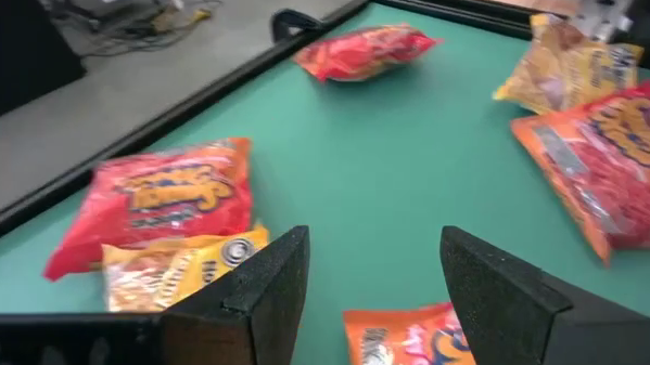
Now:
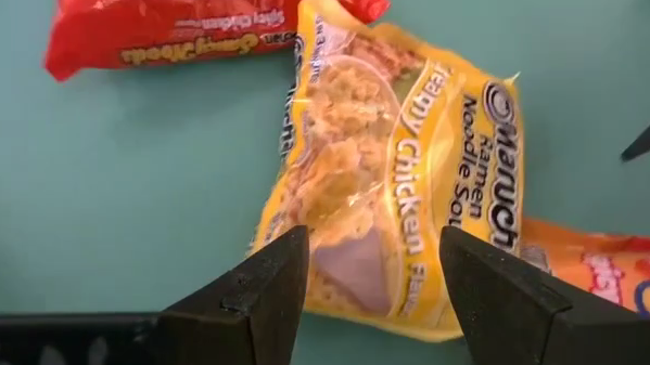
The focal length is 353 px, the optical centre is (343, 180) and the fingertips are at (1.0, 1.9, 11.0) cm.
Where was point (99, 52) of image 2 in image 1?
[77, 264]
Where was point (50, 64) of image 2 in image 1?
[47, 273]
